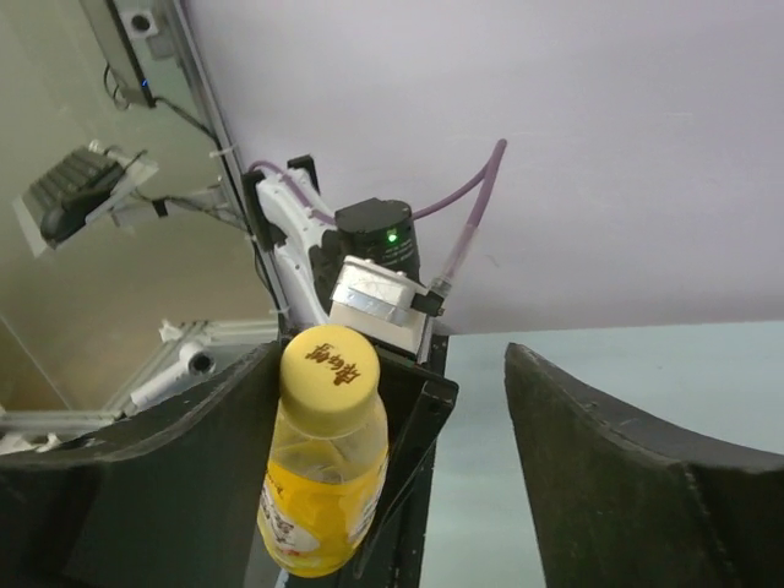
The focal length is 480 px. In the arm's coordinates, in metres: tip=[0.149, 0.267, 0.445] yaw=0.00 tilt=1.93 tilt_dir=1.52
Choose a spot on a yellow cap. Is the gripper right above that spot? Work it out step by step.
Yellow cap: at (328, 364)
Where the gripper would land: below the picture
Error right in the picture ≈ -0.019 m
Error up in the picture ≈ -0.007 m (measured in the arm's xy plane; from this camera angle, the point appears above the landing spot)
Picture right, in the arm's axes = (cos(yaw), sin(yaw)) = (cos(0.00), sin(0.00)) = (1.000, 0.000)
Picture up, in the arm's axes = (-sin(yaw), cos(yaw)) = (0.000, 1.000)
Move = error right × picture right + error up × picture up = -0.019 × (1.000, 0.000) + (-0.007) × (0.000, 1.000) = (-0.019, -0.007) m
Target = tip + move = (0.149, 0.267) + (-0.019, -0.007) = (0.130, 0.260) m
Length of the move = √((-0.019)² + (-0.007)²) = 0.02025 m
Lined up (within 0.02 m)? 0.02025 ≥ 0.02, so no
